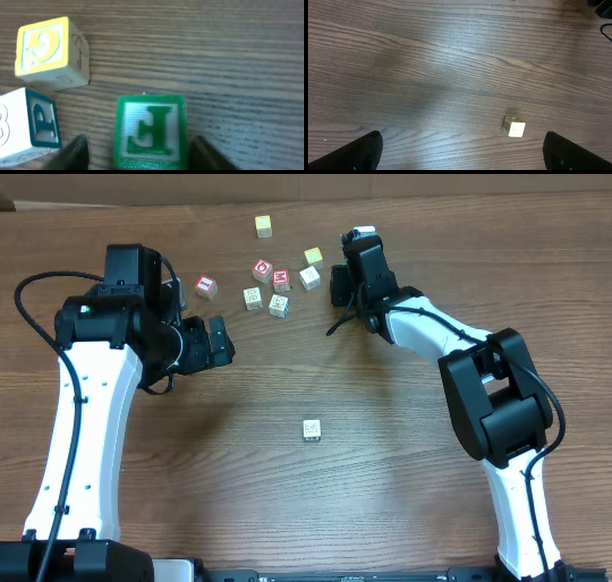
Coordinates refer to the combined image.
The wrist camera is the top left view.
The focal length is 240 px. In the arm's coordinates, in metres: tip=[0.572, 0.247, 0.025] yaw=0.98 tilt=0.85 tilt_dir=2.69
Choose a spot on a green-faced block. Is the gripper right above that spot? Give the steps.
Green-faced block: pixel (149, 133)
Going straight down, the gripper lands at: (137, 148)
Gap right in the picture: about 0.005 m
Gap up in the picture: about 0.006 m
Picture right, in the arm's axes = (cos(yaw), sin(yaw)) = (cos(0.98), sin(0.98)) = (0.557, 0.830)
Picture up, in the arm's axes = (-sin(yaw), cos(yaw)) = (-0.830, 0.557)
Move = gap right * picture right + gap up * picture up = 0.005 * (0.557, 0.830) + 0.006 * (-0.830, 0.557) = (-0.002, 0.007) m
Target = tip + move = (0.572, 0.247) + (-0.002, 0.007) = (0.570, 0.254) m
Distance to move = sqrt((-0.002)^2 + 0.007^2) = 0.007 m
Lined up (within 0.02 m)? 0.007 < 0.02, so yes
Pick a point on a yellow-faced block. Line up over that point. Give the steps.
Yellow-faced block: pixel (49, 52)
Going straight down, the gripper lands at: (137, 148)
Gap right in the picture: about -0.046 m
Gap up in the picture: about 0.046 m
Picture right, in the arm's axes = (cos(yaw), sin(yaw)) = (cos(0.98), sin(0.98)) = (0.557, 0.830)
Picture up, in the arm's axes = (-sin(yaw), cos(yaw)) = (-0.830, 0.557)
Move = gap right * picture right + gap up * picture up = -0.046 * (0.557, 0.830) + 0.046 * (-0.830, 0.557) = (-0.064, -0.013) m
Target = tip + move = (0.572, 0.247) + (-0.064, -0.013) = (0.508, 0.234) m
Distance to move = sqrt((-0.064)^2 + (-0.013)^2) = 0.065 m
Lined up to begin with (within 0.02 m)? 0.065 >= 0.02, so no
